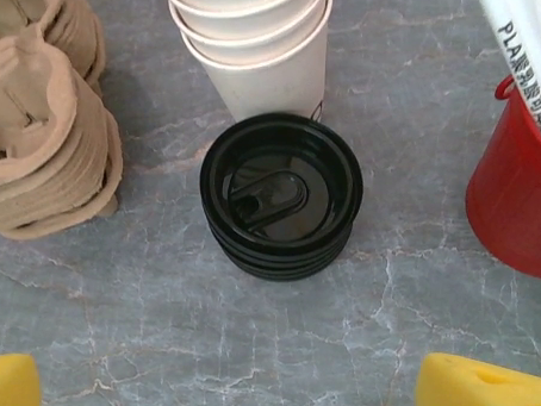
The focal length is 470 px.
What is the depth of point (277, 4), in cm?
23.4
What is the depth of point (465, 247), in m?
0.285
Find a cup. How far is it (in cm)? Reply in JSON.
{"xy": [534, 206], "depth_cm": 21.6}
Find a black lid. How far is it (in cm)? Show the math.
Position in the image: (280, 180)
Opposite edges: (203, 166), (352, 220)
Span in pixels = √((352 - 203)² + (220 - 166)²) = 158 px
True span ≈ 8.7 cm
Distance = focal length × true span / span in pixels = 470 × 8.7 / 158 = 25.9 cm
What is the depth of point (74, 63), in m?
0.342
